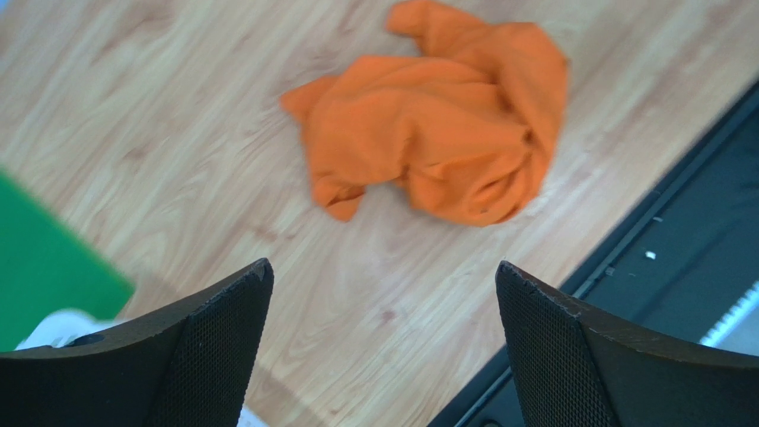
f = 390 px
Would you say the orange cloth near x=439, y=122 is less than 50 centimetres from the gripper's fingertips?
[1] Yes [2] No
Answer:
[1] Yes
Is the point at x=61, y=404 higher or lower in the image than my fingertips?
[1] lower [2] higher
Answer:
[1] lower
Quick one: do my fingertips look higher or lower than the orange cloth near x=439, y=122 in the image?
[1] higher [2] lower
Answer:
[2] lower
